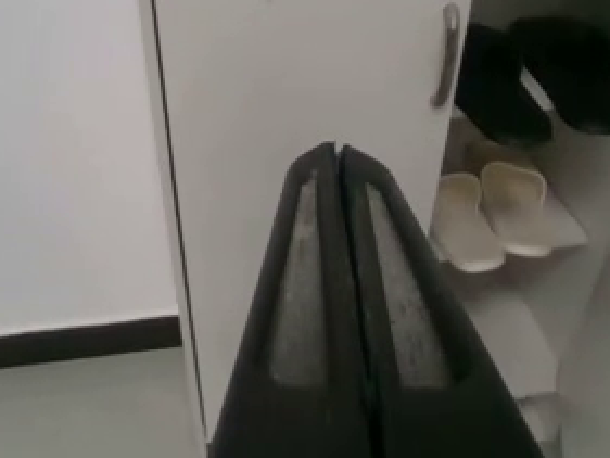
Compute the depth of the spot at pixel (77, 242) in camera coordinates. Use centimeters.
114.4 centimeters.

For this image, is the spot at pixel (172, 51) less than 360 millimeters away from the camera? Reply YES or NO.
NO.

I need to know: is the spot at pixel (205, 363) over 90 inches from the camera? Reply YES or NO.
NO.

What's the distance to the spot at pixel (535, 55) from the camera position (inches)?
31.6 inches.

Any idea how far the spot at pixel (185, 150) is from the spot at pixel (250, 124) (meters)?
0.074 meters.

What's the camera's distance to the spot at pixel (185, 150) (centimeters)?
72.1 centimeters.

